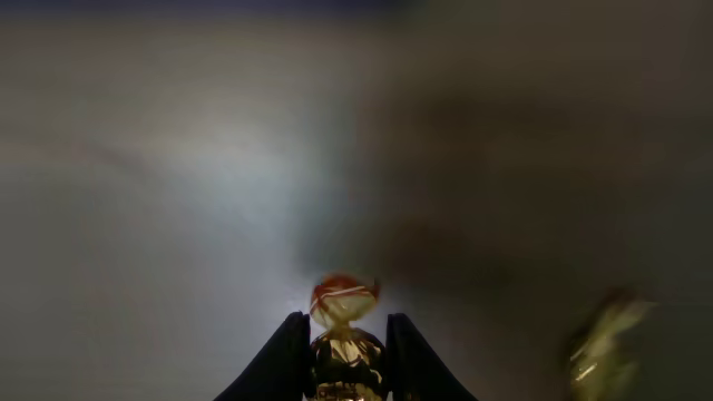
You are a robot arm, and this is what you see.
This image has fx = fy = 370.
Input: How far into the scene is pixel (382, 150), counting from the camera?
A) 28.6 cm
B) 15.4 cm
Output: B
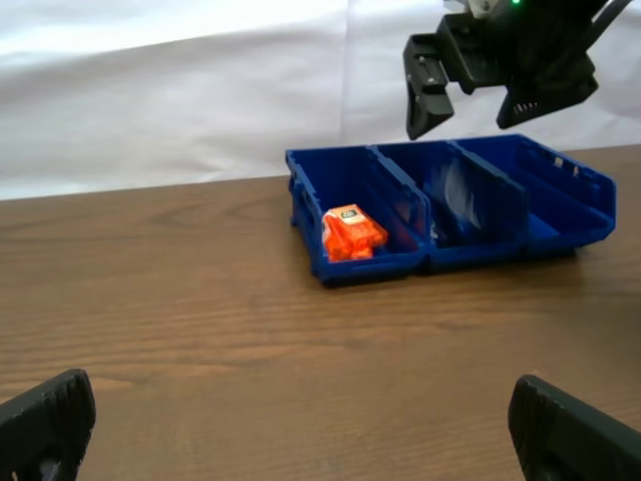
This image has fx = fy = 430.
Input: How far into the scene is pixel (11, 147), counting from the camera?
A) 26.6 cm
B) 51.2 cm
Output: B
